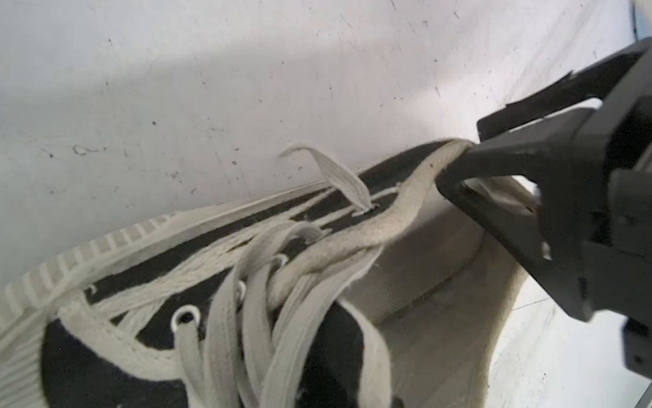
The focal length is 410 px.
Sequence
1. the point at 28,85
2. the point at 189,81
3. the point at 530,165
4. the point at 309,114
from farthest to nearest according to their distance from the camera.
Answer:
the point at 309,114 → the point at 189,81 → the point at 28,85 → the point at 530,165

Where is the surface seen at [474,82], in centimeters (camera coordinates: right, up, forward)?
(9.6, 7.4, 25.5)

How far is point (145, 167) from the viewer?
0.17 metres

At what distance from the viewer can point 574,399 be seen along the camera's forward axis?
0.32 metres

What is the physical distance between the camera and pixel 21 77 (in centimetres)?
14.9

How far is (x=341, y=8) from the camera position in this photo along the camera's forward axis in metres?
0.21

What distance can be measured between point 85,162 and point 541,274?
0.558 feet

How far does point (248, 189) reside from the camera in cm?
18.8

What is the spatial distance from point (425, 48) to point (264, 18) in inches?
3.88

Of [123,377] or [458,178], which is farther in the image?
[458,178]

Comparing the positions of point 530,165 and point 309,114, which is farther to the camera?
point 309,114

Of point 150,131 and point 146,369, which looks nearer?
point 146,369

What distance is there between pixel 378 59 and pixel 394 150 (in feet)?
0.15

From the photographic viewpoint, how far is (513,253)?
0.15 meters

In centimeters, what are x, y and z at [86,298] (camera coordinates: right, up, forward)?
(-7.7, -2.8, 14.4)

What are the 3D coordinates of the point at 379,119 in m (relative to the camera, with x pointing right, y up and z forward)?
(0.030, 0.044, 0.221)

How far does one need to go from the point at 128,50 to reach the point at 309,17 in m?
0.08

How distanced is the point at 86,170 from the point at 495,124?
0.556 feet

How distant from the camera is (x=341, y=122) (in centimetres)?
21.0

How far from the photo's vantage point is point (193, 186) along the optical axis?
0.18m

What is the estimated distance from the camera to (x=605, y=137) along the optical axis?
103 millimetres

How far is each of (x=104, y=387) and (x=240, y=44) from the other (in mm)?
131

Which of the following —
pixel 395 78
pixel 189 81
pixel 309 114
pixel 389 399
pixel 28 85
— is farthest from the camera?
pixel 395 78
